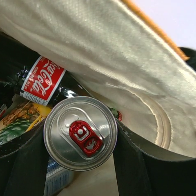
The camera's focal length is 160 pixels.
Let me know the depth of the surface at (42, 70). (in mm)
175 mm.
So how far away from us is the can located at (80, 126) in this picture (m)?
That's 0.105 m.
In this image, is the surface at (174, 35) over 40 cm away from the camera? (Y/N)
N
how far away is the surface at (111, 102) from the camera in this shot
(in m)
Somewhere near 0.225 m.
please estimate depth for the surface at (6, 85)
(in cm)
It's 18.0 cm away.
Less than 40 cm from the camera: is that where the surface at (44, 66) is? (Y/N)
Y
